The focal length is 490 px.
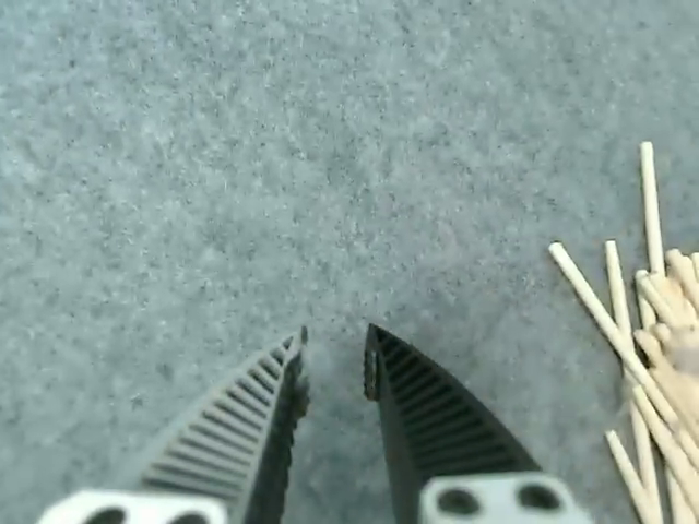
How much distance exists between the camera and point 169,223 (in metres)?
0.17

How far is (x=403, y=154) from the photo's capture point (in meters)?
0.21

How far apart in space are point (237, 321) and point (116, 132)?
0.08 m

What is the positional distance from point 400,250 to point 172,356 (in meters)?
0.09

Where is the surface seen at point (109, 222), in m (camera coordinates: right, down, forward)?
(-0.081, -0.014, 0.168)

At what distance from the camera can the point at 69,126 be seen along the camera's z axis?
17.1 cm

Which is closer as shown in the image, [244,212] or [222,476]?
[222,476]

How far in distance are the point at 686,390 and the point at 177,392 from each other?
209 millimetres

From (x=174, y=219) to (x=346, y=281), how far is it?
6.6cm

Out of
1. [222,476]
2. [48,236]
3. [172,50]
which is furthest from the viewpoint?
[172,50]

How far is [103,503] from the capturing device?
72 mm

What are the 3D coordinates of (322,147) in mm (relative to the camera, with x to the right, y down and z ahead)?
(-10, -46, 197)

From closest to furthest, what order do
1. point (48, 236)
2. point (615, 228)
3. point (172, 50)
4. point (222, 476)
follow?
point (222, 476) → point (48, 236) → point (172, 50) → point (615, 228)

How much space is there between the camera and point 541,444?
0.649 feet

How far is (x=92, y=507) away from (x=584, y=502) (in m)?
0.19

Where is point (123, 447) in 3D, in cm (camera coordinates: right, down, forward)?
(-6.9, 5.7, 15.4)

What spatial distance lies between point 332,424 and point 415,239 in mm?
79

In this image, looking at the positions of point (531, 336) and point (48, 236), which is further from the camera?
point (531, 336)

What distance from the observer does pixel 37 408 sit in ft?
0.49

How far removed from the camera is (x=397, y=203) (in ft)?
0.66

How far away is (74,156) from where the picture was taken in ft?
0.56

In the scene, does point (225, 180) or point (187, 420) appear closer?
point (187, 420)

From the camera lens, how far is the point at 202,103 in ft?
0.61
